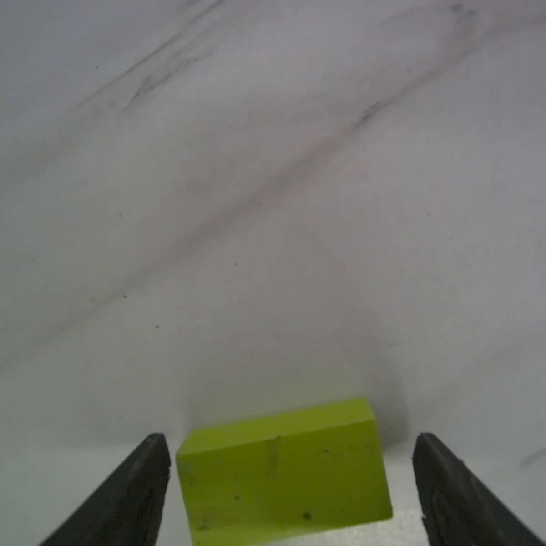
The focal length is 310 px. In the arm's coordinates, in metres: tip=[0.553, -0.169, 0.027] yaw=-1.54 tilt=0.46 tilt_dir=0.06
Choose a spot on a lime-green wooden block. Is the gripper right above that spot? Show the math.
Lime-green wooden block: pixel (282, 472)
Going straight down, the gripper lands at: (284, 448)
Offset right in the picture ≈ -0.001 m
Offset up in the picture ≈ -0.001 m
Picture right, in the arm's axes = (cos(yaw), sin(yaw)) = (cos(-1.54), sin(-1.54)) = (0.031, -1.000)
Picture up, in the arm's axes = (-sin(yaw), cos(yaw)) = (1.000, 0.031)
Move = offset right * picture right + offset up * picture up = -0.001 * (0.031, -1.000) + (-0.001) * (1.000, 0.031) = (-0.001, 0.001) m
Goal = tip + move = (0.553, -0.169) + (-0.001, 0.001) = (0.552, -0.168) m
Distance to move = sqrt((-0.001)^2 + 0.001^2) = 0.001 m
Lined up (within 0.02 m)? 0.001 < 0.02, so yes
